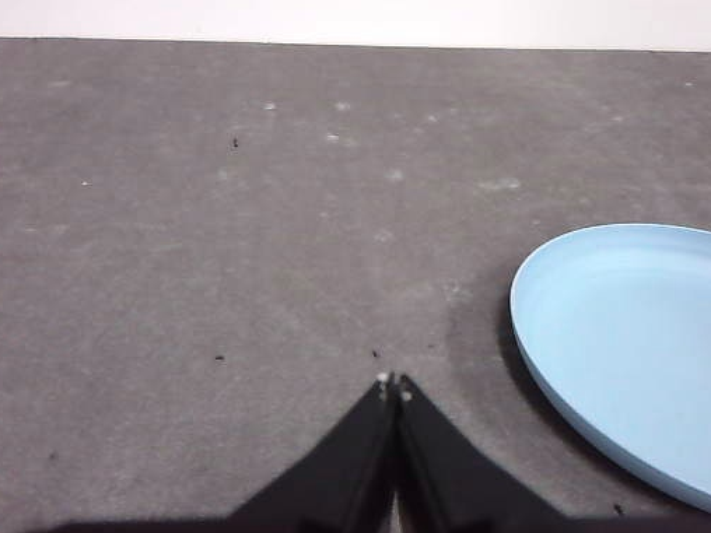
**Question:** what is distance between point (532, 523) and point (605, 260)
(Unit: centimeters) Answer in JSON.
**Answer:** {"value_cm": 32.8}

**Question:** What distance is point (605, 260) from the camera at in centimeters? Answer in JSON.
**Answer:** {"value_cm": 35.7}

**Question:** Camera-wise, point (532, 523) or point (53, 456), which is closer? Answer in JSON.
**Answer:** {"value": "point (532, 523)"}

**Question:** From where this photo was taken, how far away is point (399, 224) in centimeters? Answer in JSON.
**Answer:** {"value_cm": 40.8}

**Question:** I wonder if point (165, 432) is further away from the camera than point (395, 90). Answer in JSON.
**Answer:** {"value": false}

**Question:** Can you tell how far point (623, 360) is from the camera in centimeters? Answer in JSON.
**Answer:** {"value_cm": 30.1}

